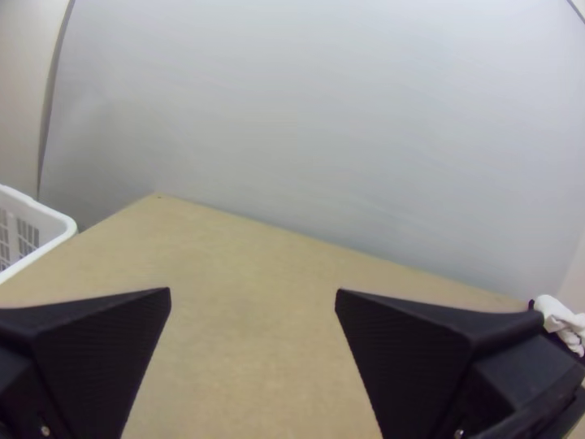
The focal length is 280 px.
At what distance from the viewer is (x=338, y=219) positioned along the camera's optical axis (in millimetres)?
605

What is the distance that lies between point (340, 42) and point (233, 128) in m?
0.284

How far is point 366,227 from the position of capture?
2.018 feet

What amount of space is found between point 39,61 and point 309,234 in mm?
839

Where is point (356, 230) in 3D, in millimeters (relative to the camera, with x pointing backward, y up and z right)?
(-615, -24, 143)

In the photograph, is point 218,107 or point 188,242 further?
point 218,107

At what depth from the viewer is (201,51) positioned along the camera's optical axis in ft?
1.529

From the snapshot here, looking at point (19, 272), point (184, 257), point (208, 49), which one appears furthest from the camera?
point (208, 49)

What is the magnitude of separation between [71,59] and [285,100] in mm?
536

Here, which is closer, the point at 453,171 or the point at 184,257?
the point at 184,257

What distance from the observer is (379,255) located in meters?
0.639

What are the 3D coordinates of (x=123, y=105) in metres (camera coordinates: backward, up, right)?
(-0.494, 0.256, -0.360)

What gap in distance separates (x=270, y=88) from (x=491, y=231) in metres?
0.678

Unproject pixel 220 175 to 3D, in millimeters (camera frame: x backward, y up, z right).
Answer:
(-561, 92, -147)

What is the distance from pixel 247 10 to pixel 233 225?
0.424 m

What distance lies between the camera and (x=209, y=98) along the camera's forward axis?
50.7cm

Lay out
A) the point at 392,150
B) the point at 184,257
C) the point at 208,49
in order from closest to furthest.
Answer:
the point at 184,257
the point at 208,49
the point at 392,150

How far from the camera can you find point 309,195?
586mm

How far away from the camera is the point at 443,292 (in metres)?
0.448

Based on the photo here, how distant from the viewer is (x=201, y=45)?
0.460 m

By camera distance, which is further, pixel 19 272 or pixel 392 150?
pixel 392 150

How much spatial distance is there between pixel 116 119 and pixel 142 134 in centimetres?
7.8

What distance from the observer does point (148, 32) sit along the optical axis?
436 millimetres
